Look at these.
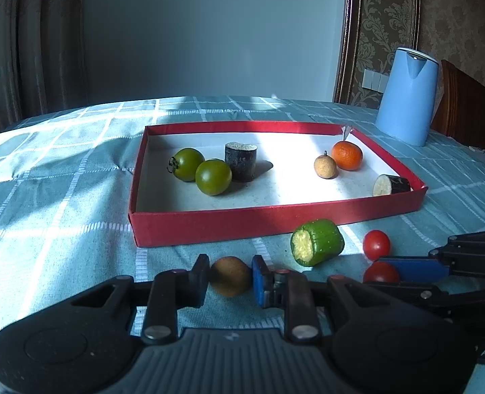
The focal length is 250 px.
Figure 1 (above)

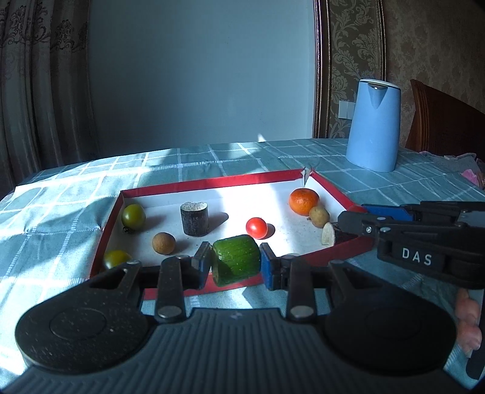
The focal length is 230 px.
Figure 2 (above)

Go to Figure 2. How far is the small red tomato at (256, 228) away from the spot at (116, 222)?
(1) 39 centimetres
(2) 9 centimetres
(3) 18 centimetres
3
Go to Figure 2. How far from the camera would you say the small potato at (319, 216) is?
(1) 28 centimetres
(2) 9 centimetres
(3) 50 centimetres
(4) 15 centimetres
1
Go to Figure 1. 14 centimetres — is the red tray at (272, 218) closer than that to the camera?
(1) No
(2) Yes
1
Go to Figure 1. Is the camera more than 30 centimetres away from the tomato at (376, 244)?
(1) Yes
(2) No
2
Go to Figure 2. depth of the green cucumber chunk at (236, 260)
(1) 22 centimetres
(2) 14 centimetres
2
